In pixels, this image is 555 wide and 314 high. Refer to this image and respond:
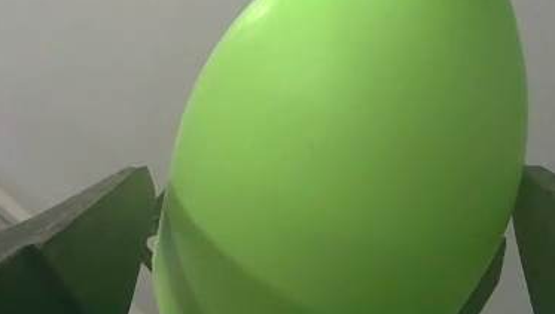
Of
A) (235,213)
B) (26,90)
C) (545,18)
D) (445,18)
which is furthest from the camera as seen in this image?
(26,90)

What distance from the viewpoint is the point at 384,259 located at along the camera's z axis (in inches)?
4.80

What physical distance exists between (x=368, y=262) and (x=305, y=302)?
1.6cm

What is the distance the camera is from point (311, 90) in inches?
4.41

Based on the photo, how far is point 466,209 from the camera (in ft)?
0.396

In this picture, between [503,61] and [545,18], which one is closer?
[503,61]

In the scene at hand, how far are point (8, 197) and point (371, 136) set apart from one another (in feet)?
2.531

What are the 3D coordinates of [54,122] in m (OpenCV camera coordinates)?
(-0.260, -0.042, 0.784)

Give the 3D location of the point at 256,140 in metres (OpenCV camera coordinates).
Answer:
(-0.004, -0.003, 0.121)

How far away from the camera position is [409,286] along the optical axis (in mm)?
127

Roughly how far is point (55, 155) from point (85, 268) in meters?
0.721

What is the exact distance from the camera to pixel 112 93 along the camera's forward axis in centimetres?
76.8

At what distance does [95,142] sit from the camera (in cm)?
79.2

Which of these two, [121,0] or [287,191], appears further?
[121,0]

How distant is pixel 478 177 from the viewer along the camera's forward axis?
0.119 metres

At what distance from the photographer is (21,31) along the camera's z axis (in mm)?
744

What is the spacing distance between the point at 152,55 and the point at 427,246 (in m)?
0.665

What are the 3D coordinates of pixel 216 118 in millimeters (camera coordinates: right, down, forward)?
(-12, -8, 127)

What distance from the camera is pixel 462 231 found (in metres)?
0.124

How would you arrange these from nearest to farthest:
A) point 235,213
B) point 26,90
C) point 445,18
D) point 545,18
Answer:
1. point 445,18
2. point 235,213
3. point 545,18
4. point 26,90

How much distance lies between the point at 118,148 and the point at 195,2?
20.1 centimetres

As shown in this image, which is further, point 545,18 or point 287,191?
point 545,18

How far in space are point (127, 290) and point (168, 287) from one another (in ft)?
0.055
